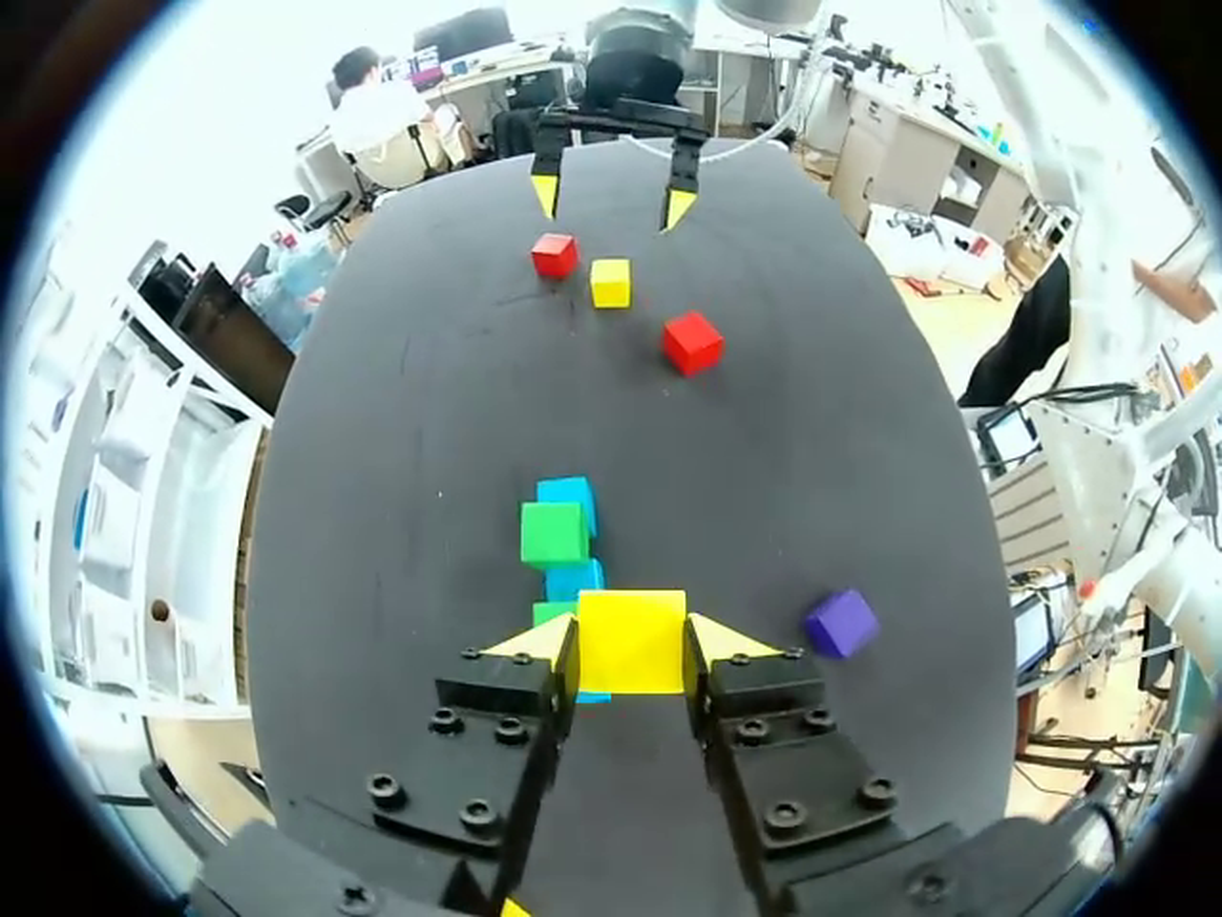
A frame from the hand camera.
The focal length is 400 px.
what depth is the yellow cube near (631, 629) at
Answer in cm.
It's roughly 10.8 cm from the lens.
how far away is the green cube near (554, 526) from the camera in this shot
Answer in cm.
19.6 cm.
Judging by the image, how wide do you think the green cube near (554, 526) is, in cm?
Looks like 3.4 cm.
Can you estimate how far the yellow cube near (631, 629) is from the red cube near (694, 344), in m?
Close to 0.215 m.
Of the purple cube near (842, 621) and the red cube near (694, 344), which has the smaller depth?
the purple cube
